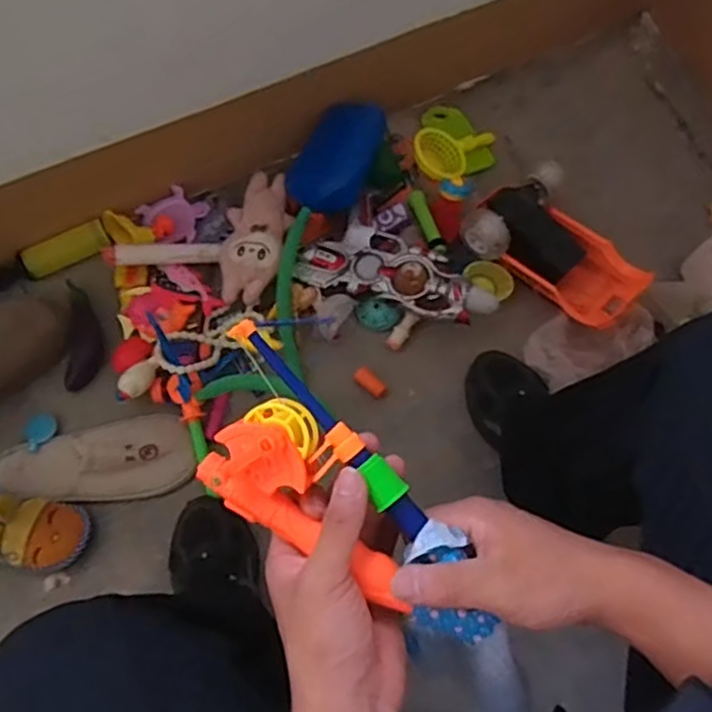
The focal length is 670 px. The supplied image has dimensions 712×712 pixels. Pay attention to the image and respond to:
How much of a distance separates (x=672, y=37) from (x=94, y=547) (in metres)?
1.150

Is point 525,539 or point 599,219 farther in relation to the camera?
point 599,219

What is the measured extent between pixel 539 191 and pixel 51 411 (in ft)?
2.361

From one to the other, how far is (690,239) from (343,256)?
511mm

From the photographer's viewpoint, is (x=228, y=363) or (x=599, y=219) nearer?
(x=228, y=363)

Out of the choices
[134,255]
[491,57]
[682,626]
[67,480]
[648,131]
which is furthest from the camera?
[491,57]

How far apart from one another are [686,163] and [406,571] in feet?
3.007

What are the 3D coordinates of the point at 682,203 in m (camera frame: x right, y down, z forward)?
(0.483, -0.225, 0.997)

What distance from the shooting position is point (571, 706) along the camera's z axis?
2.553 ft

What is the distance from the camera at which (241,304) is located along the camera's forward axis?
37.12 inches

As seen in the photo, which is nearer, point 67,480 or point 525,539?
point 525,539

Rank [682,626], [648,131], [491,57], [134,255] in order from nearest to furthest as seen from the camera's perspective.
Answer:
[682,626]
[134,255]
[648,131]
[491,57]

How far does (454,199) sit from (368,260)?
0.154 metres

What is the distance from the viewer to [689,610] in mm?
339

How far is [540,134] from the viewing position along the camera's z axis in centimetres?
104.3

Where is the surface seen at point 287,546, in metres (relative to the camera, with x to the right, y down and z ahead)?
(-0.039, 0.107, 0.379)

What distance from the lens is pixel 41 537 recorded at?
80.3 centimetres

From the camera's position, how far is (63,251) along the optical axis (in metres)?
0.941

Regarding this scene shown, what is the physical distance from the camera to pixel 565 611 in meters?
0.355

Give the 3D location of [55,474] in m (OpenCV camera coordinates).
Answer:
(-0.371, 0.147, 0.833)

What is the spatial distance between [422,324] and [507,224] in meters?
0.176

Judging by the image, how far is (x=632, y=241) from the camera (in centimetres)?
98.9

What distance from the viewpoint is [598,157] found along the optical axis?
3.353ft
